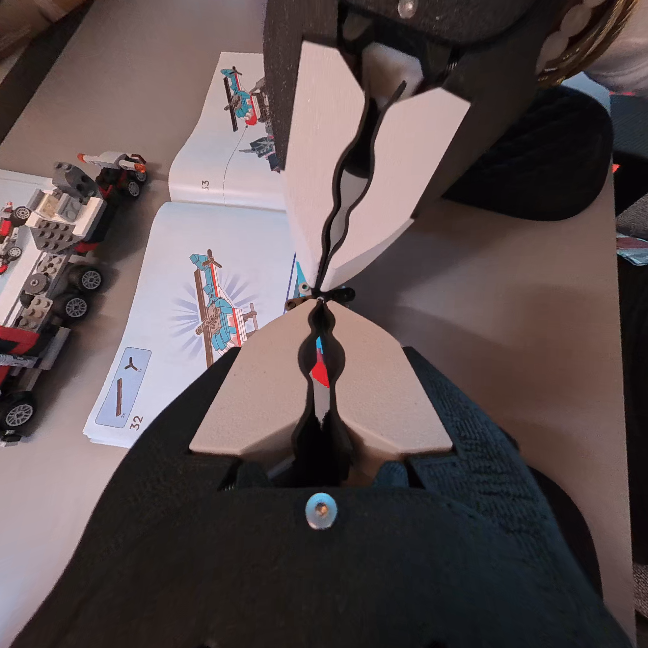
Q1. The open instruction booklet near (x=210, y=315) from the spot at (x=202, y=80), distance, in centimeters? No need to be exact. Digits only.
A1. 26

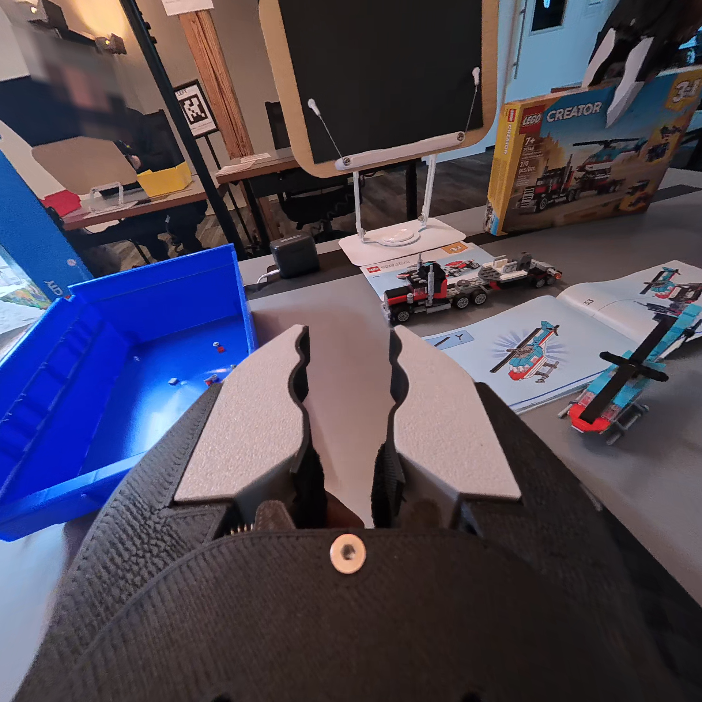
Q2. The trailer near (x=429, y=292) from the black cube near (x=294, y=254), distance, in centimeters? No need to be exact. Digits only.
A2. 27

